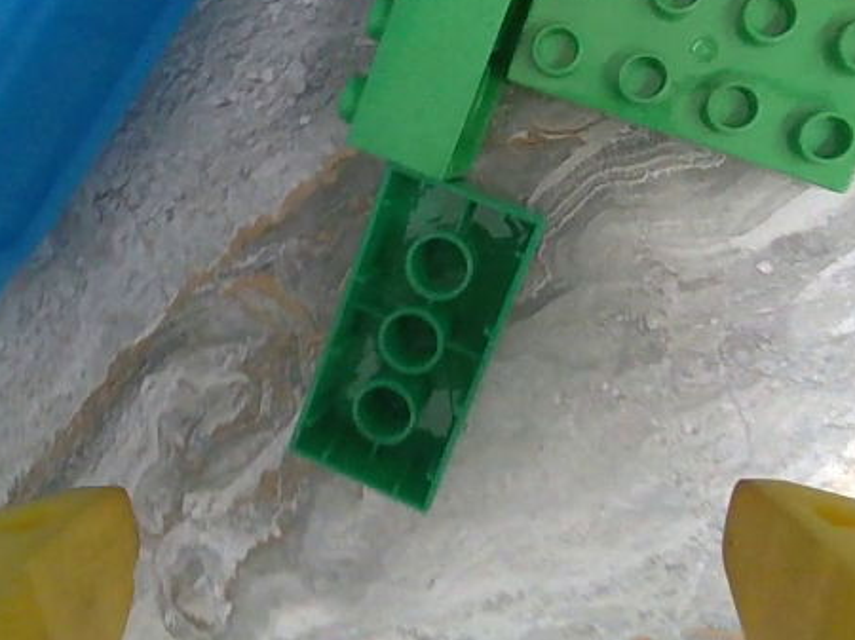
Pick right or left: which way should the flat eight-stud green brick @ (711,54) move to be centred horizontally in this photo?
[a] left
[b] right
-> a
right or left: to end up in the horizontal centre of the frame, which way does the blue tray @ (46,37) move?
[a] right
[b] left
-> a
